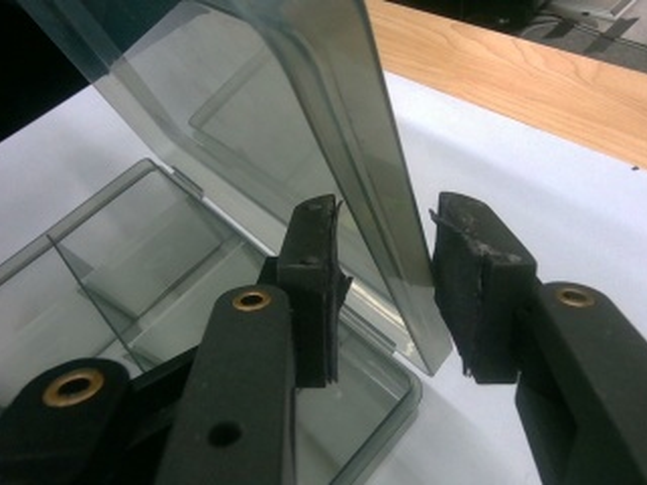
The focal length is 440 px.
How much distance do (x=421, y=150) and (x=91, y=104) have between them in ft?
0.96

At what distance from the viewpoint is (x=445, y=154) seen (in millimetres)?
253

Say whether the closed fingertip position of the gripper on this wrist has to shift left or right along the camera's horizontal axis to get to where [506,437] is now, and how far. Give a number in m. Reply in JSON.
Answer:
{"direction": "right", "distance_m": 0.053}

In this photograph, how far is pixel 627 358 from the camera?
58 mm

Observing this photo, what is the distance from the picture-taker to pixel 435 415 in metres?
0.18

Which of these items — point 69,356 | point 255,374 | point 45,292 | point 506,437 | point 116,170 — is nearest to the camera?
point 255,374

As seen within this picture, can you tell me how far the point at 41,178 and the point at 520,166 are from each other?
33.7cm

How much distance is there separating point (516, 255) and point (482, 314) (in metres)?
0.01

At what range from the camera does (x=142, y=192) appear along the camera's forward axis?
254 mm

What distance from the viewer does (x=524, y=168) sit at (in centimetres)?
23.2

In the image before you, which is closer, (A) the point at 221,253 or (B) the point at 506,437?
(B) the point at 506,437

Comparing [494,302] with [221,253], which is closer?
[494,302]

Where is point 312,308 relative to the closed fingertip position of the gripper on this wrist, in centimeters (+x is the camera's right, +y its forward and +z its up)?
(-1.9, -3.1, -0.5)

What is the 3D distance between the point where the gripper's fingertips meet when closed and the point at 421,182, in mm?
145

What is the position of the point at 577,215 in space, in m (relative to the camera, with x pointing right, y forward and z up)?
(0.125, 0.208, 0.014)

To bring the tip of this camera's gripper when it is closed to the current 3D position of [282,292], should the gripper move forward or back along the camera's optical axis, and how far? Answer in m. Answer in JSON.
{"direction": "back", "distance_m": 0.033}

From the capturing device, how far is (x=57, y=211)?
12.42 inches

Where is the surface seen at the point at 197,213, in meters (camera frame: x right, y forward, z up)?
(-0.065, 0.235, 0.015)

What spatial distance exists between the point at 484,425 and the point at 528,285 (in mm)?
115

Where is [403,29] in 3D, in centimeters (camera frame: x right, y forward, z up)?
(6.9, 37.6, 18.5)

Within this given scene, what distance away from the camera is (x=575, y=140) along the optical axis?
26.1cm

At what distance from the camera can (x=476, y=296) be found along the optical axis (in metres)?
0.08

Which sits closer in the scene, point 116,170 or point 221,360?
point 221,360

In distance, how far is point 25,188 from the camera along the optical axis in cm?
33.9

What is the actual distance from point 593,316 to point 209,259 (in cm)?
21.5

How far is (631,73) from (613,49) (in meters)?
1.29

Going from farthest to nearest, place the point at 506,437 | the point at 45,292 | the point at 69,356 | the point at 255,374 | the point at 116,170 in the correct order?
the point at 116,170
the point at 45,292
the point at 69,356
the point at 506,437
the point at 255,374
